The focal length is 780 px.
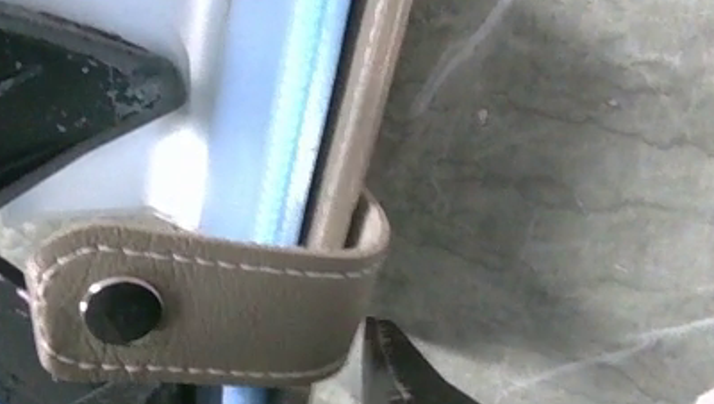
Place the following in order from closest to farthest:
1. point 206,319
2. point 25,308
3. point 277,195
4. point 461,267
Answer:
point 206,319
point 277,195
point 461,267
point 25,308

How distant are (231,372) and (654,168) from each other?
0.272 ft

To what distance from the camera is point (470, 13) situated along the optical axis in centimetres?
15.3

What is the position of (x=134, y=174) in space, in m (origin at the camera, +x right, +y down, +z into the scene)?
(-0.058, -0.007, 0.201)

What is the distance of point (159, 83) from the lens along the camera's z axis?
0.183m

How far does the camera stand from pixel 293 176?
0.382ft

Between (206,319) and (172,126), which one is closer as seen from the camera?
(206,319)

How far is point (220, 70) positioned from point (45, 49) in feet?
0.130

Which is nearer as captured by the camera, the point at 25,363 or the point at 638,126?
the point at 638,126

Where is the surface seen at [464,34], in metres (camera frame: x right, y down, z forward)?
(0.021, -0.032, 0.154)

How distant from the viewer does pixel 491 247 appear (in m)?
0.160

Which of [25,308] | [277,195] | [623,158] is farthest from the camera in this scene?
[25,308]

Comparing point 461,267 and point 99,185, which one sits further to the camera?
point 99,185

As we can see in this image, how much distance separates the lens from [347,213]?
0.116m

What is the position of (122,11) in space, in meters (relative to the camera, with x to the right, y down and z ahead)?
(-0.054, -0.043, 0.176)

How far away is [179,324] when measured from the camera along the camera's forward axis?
3.85 inches

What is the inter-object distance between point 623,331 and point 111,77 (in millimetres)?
123

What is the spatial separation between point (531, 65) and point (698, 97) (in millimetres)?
30

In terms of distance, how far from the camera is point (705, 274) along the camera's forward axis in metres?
0.137

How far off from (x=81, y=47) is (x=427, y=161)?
8.0 cm

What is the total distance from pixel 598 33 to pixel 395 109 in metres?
0.045

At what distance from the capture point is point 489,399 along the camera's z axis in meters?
0.168

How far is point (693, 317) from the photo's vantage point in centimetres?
14.0
